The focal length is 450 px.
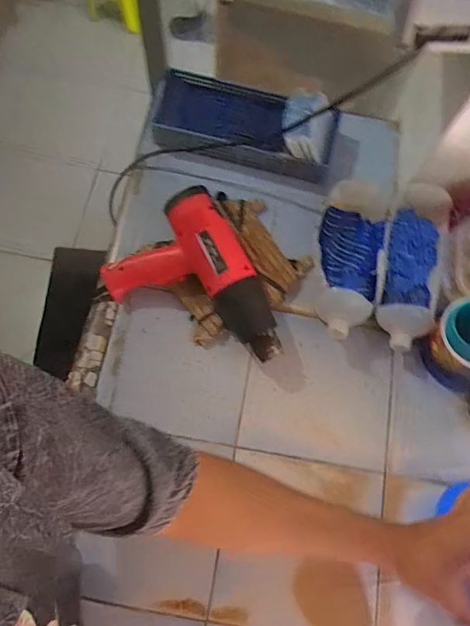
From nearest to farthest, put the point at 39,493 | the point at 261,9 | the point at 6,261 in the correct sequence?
the point at 39,493, the point at 261,9, the point at 6,261

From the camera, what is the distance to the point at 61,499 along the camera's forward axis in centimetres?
32.0

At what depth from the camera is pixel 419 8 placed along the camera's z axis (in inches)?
17.69

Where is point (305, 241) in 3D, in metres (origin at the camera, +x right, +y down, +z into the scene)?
(0.111, -0.114, 0.717)

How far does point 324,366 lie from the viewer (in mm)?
639

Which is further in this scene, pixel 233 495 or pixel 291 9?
pixel 291 9

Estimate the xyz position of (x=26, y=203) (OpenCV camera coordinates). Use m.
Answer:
(-0.859, -0.453, 1.862)

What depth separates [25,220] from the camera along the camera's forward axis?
190.2 cm

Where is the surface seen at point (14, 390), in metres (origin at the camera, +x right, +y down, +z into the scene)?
(-0.148, 0.052, 0.302)

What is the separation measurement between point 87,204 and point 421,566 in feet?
5.792

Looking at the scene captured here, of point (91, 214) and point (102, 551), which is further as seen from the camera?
point (91, 214)

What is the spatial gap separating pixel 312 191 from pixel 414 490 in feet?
1.505

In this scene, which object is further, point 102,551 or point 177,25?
point 177,25

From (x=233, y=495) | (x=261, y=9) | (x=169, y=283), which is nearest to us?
(x=233, y=495)

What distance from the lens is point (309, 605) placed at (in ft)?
1.794

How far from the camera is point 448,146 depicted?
2.008 feet

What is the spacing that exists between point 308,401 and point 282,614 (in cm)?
25.6

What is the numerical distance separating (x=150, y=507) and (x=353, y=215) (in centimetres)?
52.2

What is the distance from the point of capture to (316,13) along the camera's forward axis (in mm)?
810

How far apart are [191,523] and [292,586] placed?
8.74 inches

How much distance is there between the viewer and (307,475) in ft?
1.946

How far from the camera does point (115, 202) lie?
30.20 inches

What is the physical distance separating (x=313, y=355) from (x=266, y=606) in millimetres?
318
